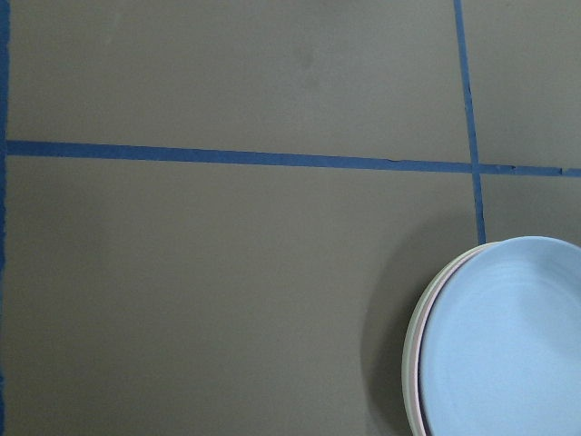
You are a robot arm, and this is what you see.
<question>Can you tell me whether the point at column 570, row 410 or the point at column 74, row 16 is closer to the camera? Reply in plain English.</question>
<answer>the point at column 74, row 16</answer>
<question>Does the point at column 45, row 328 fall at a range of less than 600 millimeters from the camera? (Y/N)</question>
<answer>Y</answer>
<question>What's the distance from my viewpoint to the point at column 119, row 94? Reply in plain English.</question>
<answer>Roughly 302 millimeters from the viewpoint.</answer>
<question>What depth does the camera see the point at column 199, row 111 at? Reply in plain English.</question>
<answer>Maybe 321 millimeters.</answer>
